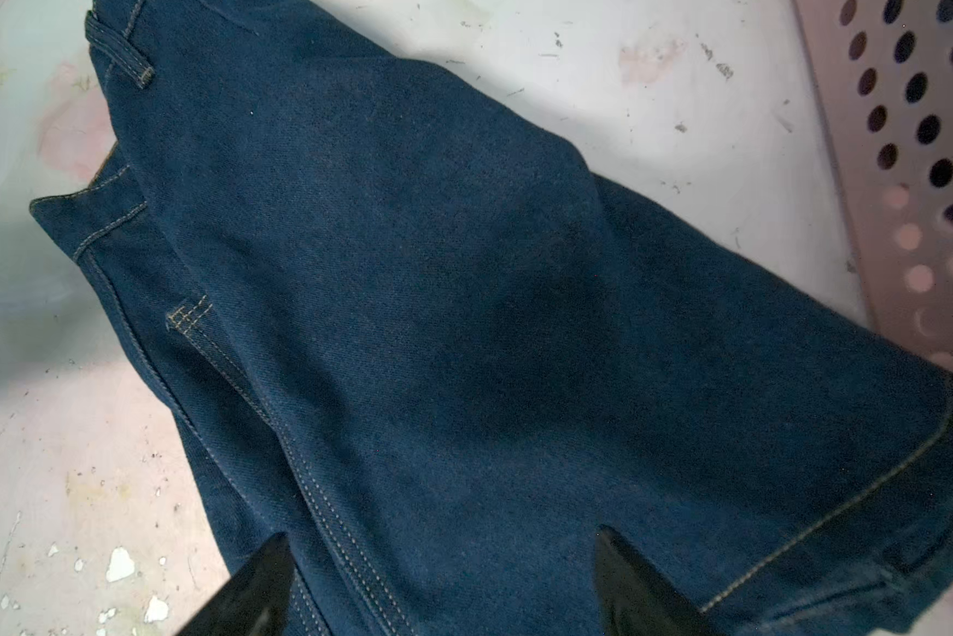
To center the denim on the gripper's axis, what sideways and vertical motion is required? (Unit: inches) 0.4 in right, 0.2 in up.
fingertips to the denim, forward component along the gripper's axis only? (Unit: inches) Roughly 3.2 in.
